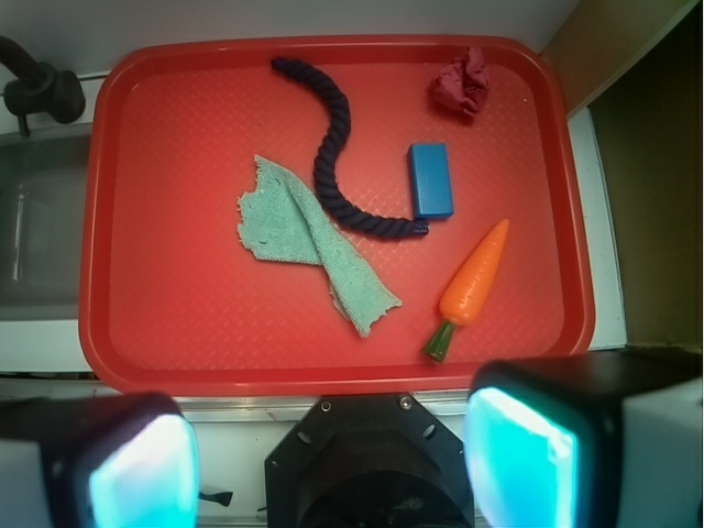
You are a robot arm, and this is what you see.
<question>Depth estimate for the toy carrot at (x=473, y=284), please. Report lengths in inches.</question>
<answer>Roughly 11.1 in.</answer>
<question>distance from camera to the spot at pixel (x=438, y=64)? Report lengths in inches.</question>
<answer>Estimated at 12.6 in.</answer>
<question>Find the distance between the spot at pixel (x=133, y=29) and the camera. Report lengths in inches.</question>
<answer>Depth: 11.6 in.</answer>
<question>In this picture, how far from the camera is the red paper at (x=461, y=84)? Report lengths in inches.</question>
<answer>I'd estimate 11.2 in.</answer>
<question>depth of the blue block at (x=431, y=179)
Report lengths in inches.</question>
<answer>The camera is 11.4 in from the blue block at (x=431, y=179).</answer>
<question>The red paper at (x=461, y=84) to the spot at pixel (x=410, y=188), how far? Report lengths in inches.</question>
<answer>~3.6 in</answer>
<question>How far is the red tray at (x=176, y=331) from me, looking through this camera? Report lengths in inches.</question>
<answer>Somewhere near 11.3 in.</answer>
